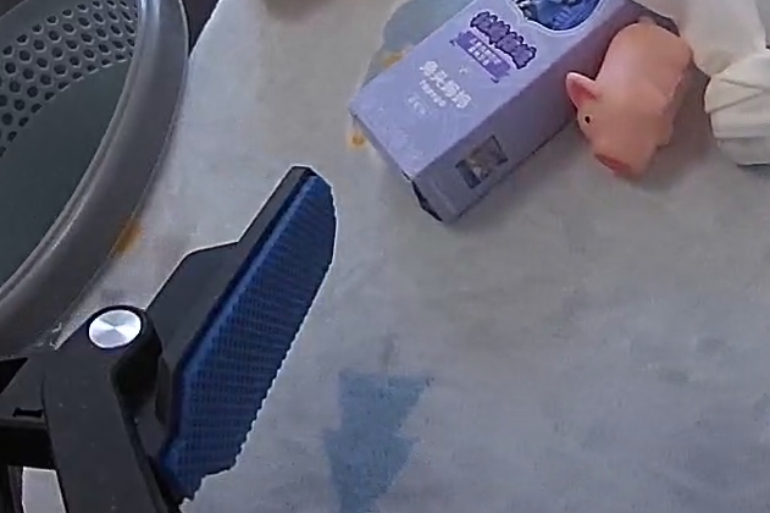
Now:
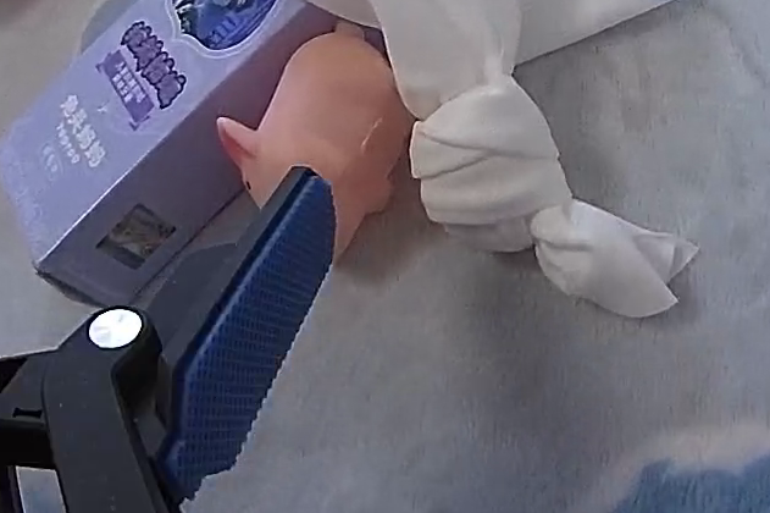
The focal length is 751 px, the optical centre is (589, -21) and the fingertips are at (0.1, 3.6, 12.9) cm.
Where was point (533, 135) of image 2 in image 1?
out of view
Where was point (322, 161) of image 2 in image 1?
[645, 103]
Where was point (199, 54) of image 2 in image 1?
[544, 33]
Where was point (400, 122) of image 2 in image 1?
[694, 79]
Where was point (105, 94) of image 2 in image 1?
[463, 60]
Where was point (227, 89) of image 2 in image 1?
[571, 56]
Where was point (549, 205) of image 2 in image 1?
out of view
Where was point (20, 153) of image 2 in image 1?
[383, 102]
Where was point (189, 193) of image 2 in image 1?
[527, 130]
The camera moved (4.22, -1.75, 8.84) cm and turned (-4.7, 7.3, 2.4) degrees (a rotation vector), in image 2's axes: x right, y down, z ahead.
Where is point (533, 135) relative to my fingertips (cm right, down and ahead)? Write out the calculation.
Match in image 1: out of view, so can't triangulate
Estimated depth ≈ 13.6 cm
Right of the camera = (x - centre x) × depth / focal length = (533 - 589) × 13.6 / 751 = -1.0 cm
Down from the camera = (y - centre y) × depth / focal length = (135 - (-21)) × 13.6 / 751 = 2.8 cm
Offset = (right, down, depth) - fingertips = (-1.0, 2.8, 13.6) - (0.1, 3.6, 12.9) = (-1.1, -0.8, 0.7) cm
Between the fingers? maybe
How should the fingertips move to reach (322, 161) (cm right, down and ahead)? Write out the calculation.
Match in image 1: (645, 103)
Lens distortion: too large to triangulate
Estimated depth ≈ 13.6 cm
Right of the camera ≈ -5.2 cm
Down from the camera ≈ 3.5 cm
Offset = (right, down, depth) - fingertips = (-5.2, 3.5, 13.6) - (0.1, 3.6, 12.9) = (-5.3, -0.1, 0.7) cm
Between the fingers? no
